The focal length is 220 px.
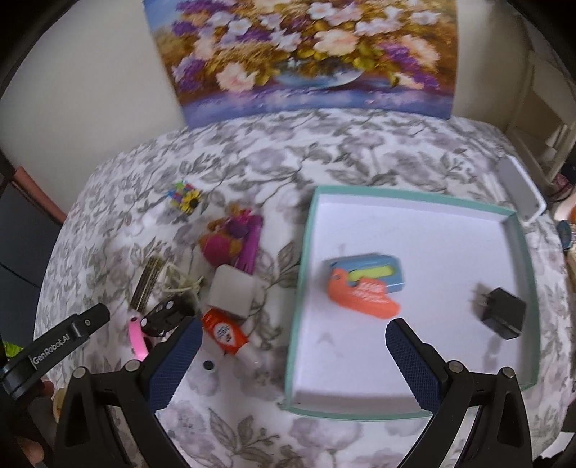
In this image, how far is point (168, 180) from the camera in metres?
0.348

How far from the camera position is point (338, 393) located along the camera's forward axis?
6.71 inches

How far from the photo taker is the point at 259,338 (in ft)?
0.680

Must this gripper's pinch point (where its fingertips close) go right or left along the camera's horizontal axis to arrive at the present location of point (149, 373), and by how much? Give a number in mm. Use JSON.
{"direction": "left", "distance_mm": 52}

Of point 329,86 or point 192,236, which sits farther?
point 329,86

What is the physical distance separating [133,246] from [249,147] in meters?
0.253

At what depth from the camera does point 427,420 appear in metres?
0.138

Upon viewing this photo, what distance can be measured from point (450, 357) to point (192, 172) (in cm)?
44.9

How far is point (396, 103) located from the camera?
0.320 m

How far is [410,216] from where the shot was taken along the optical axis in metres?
0.233

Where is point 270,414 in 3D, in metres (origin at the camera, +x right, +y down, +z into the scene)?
(-0.020, 0.154, 0.171)

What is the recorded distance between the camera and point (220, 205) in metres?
0.291

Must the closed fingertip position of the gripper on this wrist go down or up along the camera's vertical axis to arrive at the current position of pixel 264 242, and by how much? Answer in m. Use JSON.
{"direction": "up", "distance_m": 0.050}

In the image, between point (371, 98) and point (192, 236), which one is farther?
point (371, 98)

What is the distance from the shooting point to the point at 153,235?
29.4cm

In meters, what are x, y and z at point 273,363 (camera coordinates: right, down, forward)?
(-0.018, 0.106, 0.194)

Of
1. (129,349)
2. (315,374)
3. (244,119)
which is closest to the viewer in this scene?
(315,374)

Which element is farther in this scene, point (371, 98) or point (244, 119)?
point (244, 119)

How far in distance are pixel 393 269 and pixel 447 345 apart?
10.0 centimetres

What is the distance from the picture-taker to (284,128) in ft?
1.139

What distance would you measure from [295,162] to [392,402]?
0.317 meters

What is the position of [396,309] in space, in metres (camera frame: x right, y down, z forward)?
(0.092, 0.049, 0.173)

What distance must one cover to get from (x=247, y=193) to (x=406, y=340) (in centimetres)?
26.1

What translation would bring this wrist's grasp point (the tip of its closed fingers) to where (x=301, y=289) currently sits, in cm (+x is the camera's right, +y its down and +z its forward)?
(0.8, -0.4, 6.8)

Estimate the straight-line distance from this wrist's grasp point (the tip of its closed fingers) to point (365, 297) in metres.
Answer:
0.083

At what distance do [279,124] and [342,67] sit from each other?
165mm

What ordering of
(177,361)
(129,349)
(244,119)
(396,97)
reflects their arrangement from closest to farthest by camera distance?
(177,361)
(129,349)
(396,97)
(244,119)
